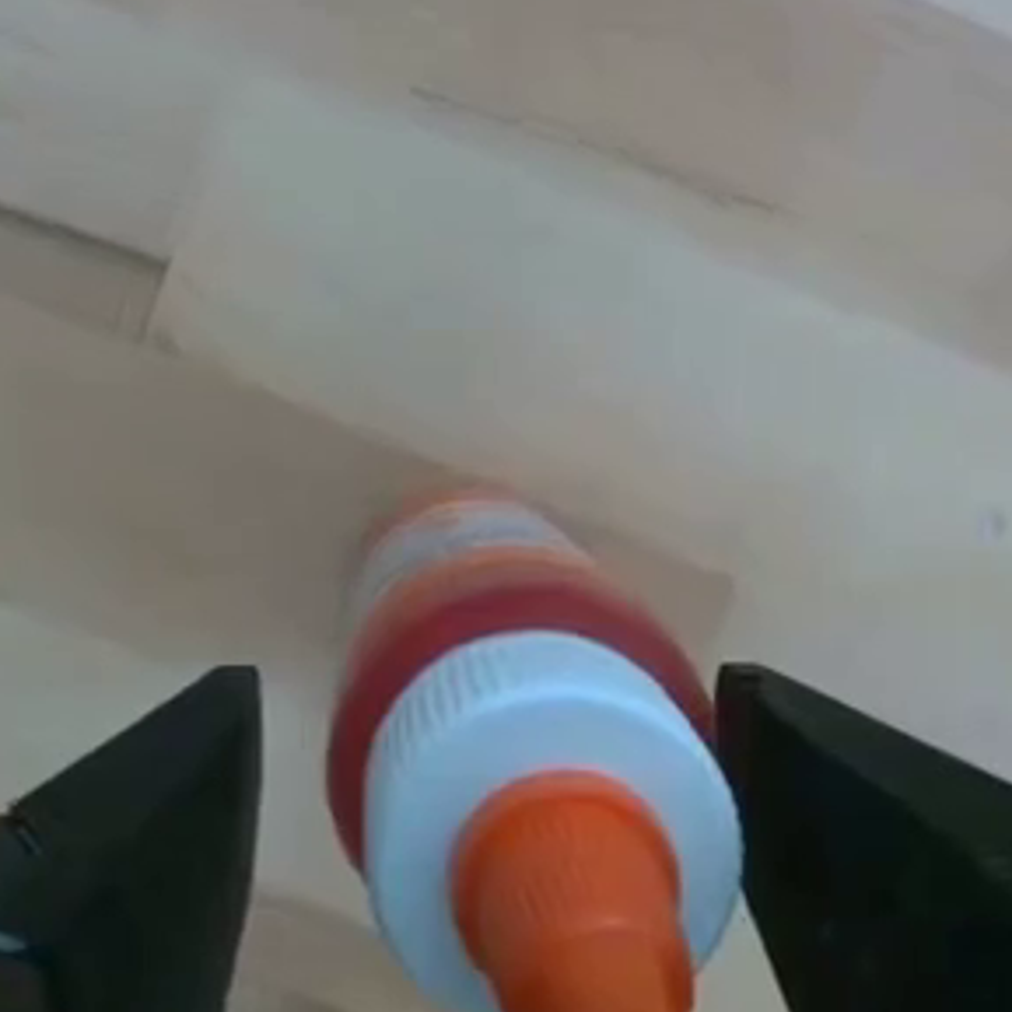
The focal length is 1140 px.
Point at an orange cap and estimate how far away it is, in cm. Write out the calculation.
Location: (562, 877)
Edge pixels: (488, 975), (686, 946)
Span in the image = √((686 − 488)² + (975 − 946)²) = 200 px
Physical span ≈ 1.2 cm
Distance = focal length × physical span / span in the image = 1140 × 1.2 / 200 = 6.8 cm
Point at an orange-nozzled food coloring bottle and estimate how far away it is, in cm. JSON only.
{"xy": [530, 789], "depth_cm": 7.6}
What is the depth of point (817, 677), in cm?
18.5
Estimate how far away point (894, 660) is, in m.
0.185
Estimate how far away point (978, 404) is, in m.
0.179
